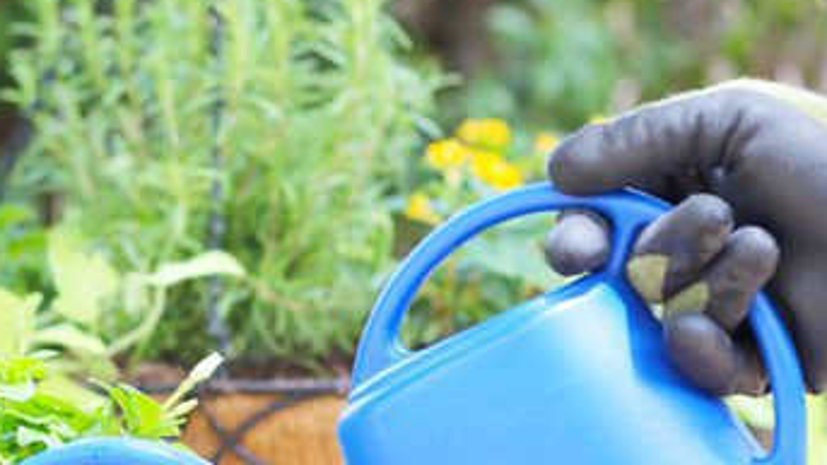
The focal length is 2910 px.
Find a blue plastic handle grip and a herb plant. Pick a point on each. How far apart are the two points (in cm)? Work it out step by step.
Blue plastic handle grip: at (623, 242), depth ≈ 127.8 cm
Herb plant: at (251, 157), depth ≈ 180.3 cm
Offset across the image ≈ 19.7 cm
Depth offset = 180.3 - 127.8 = 52.5 cm
Total distance = sqrt(offset across the image^2 + depth offset^2) = sqrt(19.7^2 + 52.5^2) = 56.1 cm
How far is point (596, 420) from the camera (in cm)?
121.5
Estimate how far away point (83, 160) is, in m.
1.883
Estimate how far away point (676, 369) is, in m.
1.256
